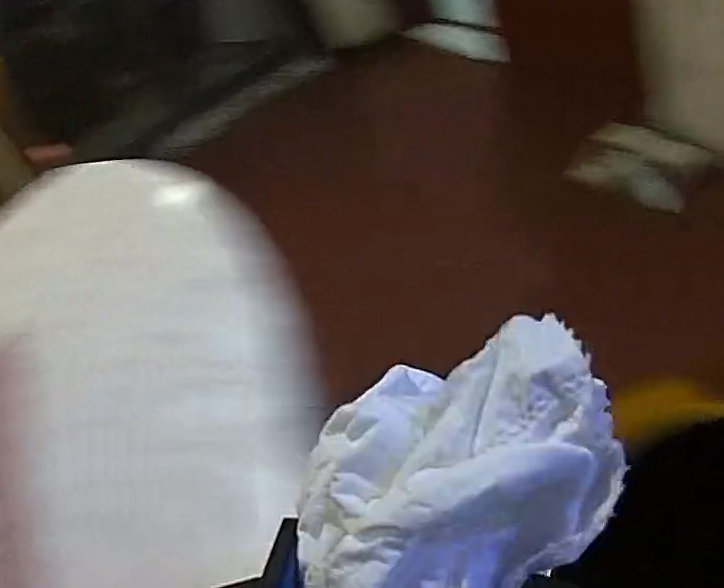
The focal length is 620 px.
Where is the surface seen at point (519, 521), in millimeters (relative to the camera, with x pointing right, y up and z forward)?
(23, -33, 84)

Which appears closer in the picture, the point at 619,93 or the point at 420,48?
the point at 619,93

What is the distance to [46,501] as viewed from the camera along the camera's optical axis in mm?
314

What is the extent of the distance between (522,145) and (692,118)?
531mm

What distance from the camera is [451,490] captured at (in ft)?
0.29

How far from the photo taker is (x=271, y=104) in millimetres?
2720

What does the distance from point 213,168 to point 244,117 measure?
0.41 meters

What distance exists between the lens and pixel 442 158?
188.3 cm

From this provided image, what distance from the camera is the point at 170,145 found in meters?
2.73

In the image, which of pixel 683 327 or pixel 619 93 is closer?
pixel 683 327

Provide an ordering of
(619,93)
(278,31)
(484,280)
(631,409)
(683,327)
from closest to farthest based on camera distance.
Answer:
(631,409) < (683,327) < (484,280) < (619,93) < (278,31)

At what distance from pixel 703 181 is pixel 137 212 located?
1422mm

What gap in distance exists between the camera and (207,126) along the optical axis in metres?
2.74

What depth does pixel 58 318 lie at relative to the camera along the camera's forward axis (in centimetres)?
45.7

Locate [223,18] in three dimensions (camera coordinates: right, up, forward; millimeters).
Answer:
(-664, 1328, 2673)

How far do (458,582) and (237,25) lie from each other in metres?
3.03

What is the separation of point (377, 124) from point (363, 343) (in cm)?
106.0

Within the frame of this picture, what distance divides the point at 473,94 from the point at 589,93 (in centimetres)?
47.1

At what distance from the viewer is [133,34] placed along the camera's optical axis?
8.194 ft

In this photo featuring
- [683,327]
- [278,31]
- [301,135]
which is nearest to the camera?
[683,327]

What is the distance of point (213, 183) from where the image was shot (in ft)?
7.69

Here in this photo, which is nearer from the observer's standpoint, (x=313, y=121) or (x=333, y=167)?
(x=333, y=167)

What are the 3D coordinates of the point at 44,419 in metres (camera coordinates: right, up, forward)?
(-0.216, -0.078, 0.369)
